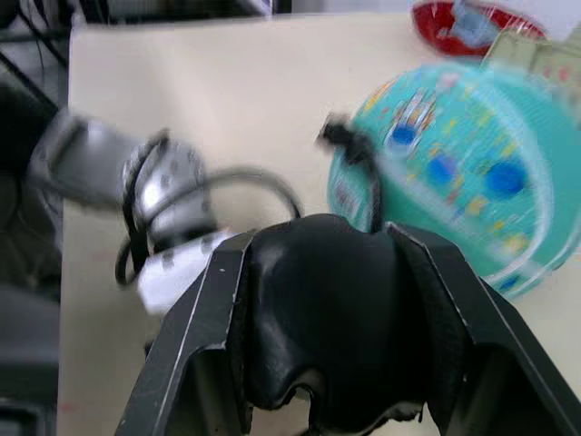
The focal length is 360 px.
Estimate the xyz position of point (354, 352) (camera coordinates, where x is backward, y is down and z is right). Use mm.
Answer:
(-65, 26, 11)

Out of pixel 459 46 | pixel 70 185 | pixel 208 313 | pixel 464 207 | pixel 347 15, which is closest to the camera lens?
pixel 208 313

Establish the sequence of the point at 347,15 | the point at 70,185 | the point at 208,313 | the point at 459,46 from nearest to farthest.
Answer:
1. the point at 208,313
2. the point at 70,185
3. the point at 459,46
4. the point at 347,15

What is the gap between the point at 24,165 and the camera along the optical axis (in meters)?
0.233

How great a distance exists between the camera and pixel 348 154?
20.6 centimetres

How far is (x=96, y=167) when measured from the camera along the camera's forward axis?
0.247m

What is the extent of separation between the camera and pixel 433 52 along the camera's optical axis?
24.63 inches

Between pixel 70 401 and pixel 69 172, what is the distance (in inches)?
5.95

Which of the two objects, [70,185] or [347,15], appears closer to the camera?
[70,185]

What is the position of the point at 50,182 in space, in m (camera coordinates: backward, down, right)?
(-0.236, -0.021, -0.163)

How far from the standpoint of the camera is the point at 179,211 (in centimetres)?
23.5

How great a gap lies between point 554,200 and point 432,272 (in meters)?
0.162

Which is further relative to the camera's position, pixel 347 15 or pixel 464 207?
pixel 347 15

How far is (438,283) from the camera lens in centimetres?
6.6

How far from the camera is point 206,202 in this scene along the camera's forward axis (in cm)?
25.0

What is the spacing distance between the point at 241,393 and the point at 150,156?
217 mm

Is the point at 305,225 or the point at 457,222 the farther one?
the point at 457,222

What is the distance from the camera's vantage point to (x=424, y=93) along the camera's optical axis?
0.211m

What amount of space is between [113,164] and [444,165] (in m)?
0.217

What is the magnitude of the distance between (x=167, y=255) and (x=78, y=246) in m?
0.180

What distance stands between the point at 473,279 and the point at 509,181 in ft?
0.473

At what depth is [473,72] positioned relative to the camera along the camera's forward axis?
0.215 metres

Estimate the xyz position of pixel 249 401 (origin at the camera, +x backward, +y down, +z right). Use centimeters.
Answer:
(-6.8, 3.6, -0.8)
